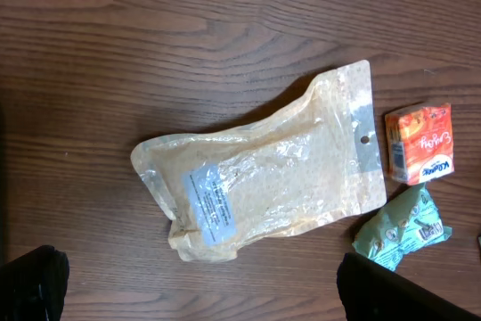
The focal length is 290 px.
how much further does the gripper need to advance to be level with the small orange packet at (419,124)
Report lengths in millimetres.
195
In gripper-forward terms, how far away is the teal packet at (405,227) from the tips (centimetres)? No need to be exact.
16
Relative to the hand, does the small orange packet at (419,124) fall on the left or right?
right
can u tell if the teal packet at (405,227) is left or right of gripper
right
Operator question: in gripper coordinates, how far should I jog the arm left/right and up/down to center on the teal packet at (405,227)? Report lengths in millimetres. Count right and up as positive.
212, -119
